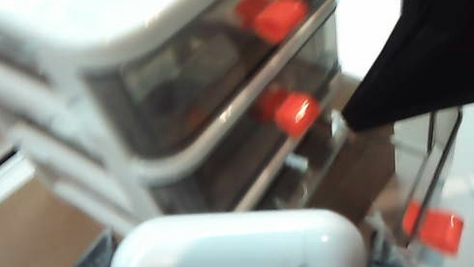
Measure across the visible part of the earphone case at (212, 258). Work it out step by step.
Physical span: about 5.0 cm
Edge pixels: (112, 258), (367, 258)
Apparent span = 367 - 112 = 255 px
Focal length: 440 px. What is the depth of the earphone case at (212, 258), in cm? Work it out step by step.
Depth = focal length * physical span / apparent span = 440 * 5.0 / 255 = 8.6 cm
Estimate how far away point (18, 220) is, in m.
0.273
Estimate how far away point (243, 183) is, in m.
0.198
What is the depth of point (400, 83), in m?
0.196
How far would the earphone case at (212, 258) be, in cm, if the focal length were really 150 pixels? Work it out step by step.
Depth = focal length * physical span / apparent span = 150 * 5.0 / 255 = 2.9 cm
